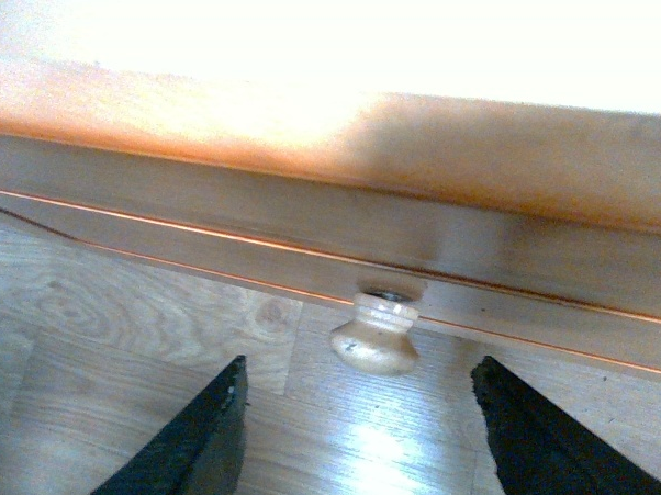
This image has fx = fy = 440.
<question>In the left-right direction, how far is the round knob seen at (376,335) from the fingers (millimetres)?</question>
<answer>7 millimeters right</answer>
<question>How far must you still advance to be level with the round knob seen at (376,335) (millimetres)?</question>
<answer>15 millimeters</answer>
